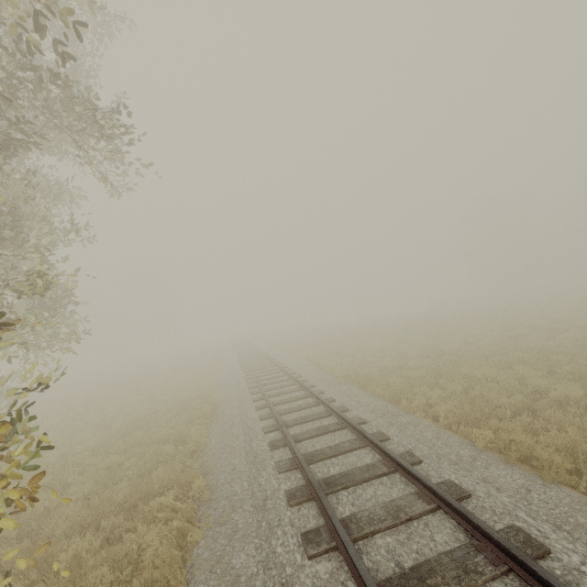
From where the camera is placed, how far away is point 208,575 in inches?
155

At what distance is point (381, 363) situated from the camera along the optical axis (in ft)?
47.9

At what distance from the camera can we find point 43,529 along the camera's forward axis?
6.28 m

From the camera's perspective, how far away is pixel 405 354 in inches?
630

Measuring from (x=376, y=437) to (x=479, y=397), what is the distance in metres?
4.09

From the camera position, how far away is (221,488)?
233 inches

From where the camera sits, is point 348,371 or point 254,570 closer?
point 254,570

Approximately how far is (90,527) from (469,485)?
23.1 feet

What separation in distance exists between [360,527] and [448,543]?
106 centimetres

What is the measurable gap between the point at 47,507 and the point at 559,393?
1264 cm

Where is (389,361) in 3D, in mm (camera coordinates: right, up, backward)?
(4756, -3390, -14562)

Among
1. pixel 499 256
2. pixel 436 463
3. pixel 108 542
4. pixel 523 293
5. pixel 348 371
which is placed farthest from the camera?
pixel 499 256

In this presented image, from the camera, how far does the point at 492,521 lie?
3783 mm

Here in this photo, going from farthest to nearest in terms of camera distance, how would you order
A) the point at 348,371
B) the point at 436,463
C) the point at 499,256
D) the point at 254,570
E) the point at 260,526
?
the point at 499,256
the point at 348,371
the point at 436,463
the point at 260,526
the point at 254,570

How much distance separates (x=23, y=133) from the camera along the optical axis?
5105mm

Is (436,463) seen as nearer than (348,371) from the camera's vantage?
Yes

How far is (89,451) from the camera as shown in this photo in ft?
31.1

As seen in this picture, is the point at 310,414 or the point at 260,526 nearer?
the point at 260,526

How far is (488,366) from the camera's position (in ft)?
36.0

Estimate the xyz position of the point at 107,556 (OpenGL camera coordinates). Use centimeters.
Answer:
(-311, -440, -491)
